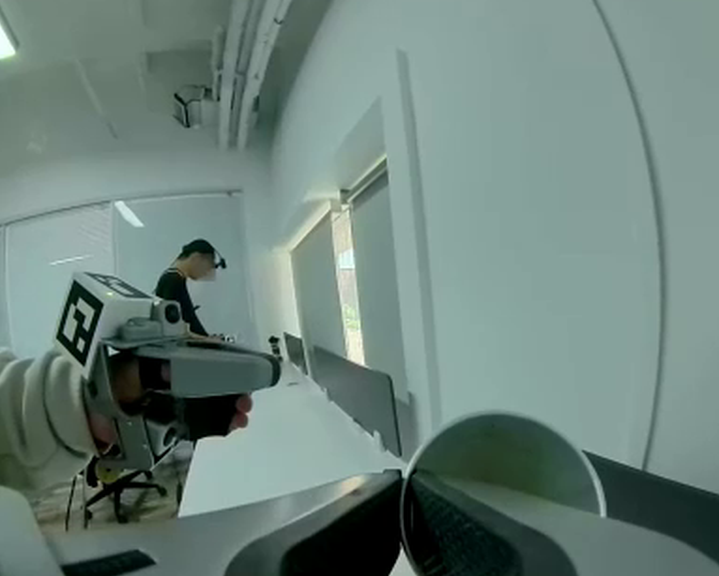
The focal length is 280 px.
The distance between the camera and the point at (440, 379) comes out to 25.3 in.
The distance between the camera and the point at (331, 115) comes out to 48.9 in.
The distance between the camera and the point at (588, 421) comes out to 12.5 in.
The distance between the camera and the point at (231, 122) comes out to 93.9 in.
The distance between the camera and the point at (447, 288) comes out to 24.3 in.
